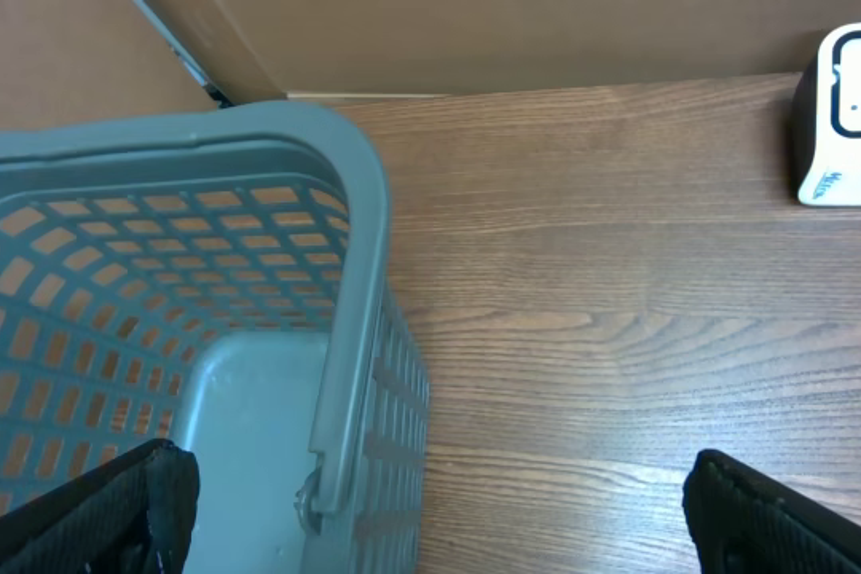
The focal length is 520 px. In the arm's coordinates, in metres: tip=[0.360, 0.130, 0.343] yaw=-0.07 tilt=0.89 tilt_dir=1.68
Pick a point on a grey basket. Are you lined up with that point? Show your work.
Grey basket: at (144, 260)
Where the gripper would land if it went straight down: (527, 507)
Error right in the image ≈ -0.253 m
Error up in the image ≈ 0.160 m
Image right, in the arm's axes = (cos(yaw), sin(yaw)) = (cos(-0.07), sin(-0.07)) = (0.998, -0.070)
Image up, in the arm's axes = (-sin(yaw), cos(yaw)) = (0.070, 0.998)
Move = error right * image right + error up * image up = -0.253 * (0.998, -0.070) + 0.160 * (0.070, 0.998) = (-0.241, 0.177) m
Goal = tip + move = (0.360, 0.130) + (-0.241, 0.177) = (0.119, 0.307) m
Length of the move = sqrt((-0.241)^2 + 0.177^2) = 0.299 m
Lined up (within 0.02 m)? 0.299 >= 0.02, so no
